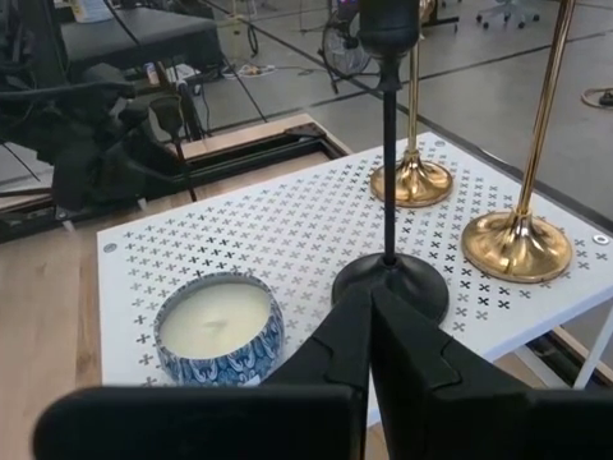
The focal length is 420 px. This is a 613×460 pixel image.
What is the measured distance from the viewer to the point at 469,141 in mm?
2396

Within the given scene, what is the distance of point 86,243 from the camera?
591 millimetres

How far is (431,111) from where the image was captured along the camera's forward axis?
9.068 feet

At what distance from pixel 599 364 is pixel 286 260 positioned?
277 millimetres

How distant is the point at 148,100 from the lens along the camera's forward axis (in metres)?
0.536

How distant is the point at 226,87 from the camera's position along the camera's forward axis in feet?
11.477

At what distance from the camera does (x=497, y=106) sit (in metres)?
2.711

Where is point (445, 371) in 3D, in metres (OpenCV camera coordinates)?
(0.021, 0.021, 0.061)

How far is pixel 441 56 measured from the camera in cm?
358.8

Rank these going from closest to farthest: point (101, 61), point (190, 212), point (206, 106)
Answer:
point (190, 212)
point (101, 61)
point (206, 106)

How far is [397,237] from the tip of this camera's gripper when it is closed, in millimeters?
188

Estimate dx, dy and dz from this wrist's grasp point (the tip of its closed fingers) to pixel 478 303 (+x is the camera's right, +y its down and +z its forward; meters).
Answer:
(0.082, 0.023, 0.126)

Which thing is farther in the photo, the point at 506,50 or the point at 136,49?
the point at 506,50

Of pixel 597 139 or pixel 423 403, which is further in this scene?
pixel 597 139

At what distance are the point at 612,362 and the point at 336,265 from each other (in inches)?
54.48

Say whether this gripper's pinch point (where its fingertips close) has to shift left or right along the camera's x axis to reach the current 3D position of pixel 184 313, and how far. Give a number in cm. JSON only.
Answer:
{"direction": "left", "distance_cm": 7.6}

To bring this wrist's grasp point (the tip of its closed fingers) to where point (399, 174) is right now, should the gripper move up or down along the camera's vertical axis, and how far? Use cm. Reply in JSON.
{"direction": "up", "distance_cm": 6.3}

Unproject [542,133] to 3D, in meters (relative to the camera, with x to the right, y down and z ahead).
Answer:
(0.125, -0.051, 0.214)

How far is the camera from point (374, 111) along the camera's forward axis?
2.828m

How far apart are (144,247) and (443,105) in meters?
2.853

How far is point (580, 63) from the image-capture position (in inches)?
124.44

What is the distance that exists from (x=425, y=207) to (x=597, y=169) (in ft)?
7.373

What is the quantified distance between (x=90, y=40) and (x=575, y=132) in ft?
8.178

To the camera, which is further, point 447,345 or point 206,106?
point 206,106

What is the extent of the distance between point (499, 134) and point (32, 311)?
250.2 cm

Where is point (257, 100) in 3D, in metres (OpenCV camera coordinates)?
(-0.370, -0.985, 3.198)

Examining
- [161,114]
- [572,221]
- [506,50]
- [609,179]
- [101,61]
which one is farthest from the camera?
[506,50]
